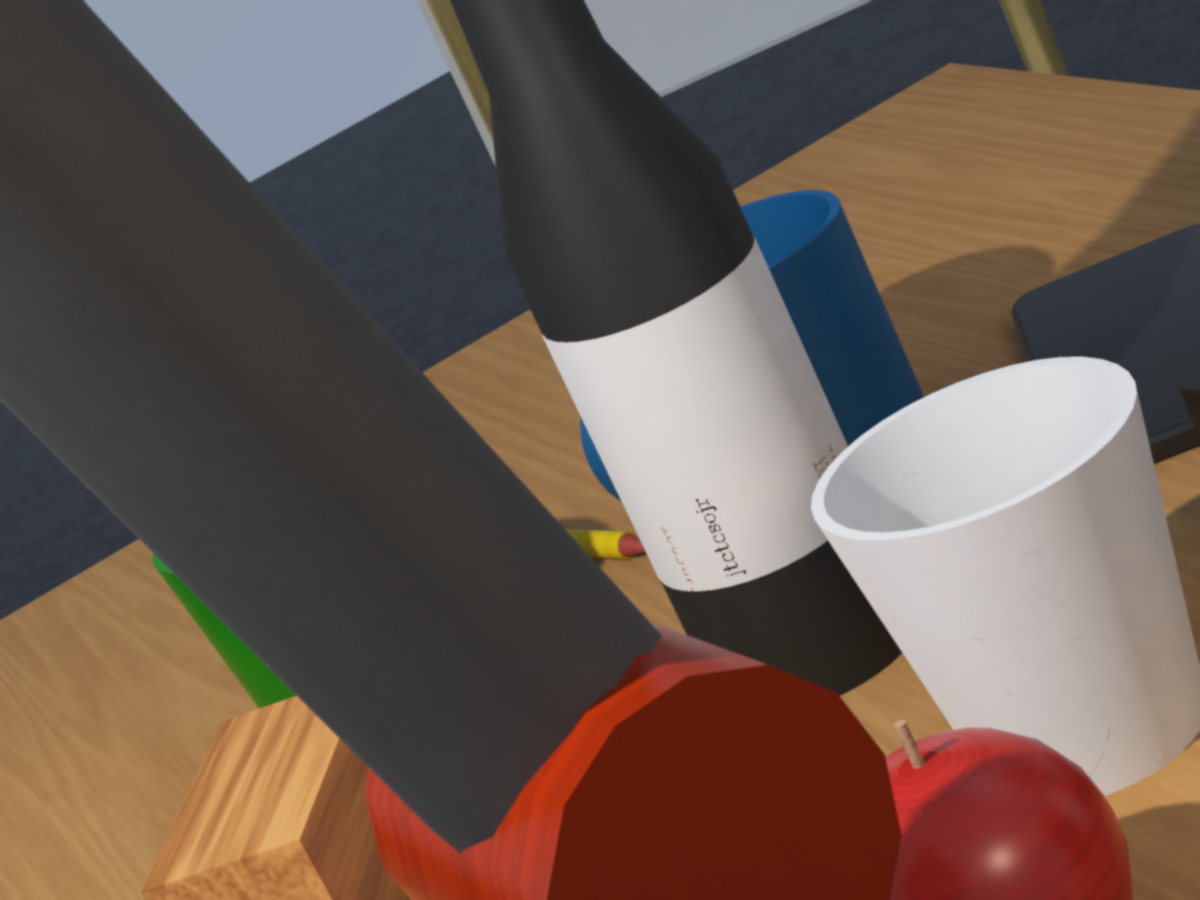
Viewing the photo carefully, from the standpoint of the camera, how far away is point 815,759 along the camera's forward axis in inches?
18.50

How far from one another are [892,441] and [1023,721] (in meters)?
0.078

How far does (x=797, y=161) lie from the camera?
1.197 meters

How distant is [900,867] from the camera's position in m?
0.574

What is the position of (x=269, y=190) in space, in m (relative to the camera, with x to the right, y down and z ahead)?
(-0.575, -0.452, 5.105)

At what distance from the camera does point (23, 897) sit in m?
0.873

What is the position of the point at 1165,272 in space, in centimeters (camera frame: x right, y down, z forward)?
(17.4, -5.5, 90.3)

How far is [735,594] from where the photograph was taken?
0.755m

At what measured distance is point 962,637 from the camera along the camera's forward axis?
648mm

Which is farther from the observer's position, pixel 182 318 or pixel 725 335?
pixel 725 335

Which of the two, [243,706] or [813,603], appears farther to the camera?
[243,706]

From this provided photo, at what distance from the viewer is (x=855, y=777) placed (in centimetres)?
47.4

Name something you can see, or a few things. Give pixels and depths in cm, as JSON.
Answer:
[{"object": "cup", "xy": [1032, 570], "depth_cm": 63.5}]

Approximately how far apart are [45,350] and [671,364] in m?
0.325

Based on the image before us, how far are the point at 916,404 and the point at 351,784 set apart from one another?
170mm

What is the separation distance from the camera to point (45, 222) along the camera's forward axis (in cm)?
41.1

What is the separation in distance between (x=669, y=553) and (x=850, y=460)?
0.279ft

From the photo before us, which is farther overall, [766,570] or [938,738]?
[766,570]
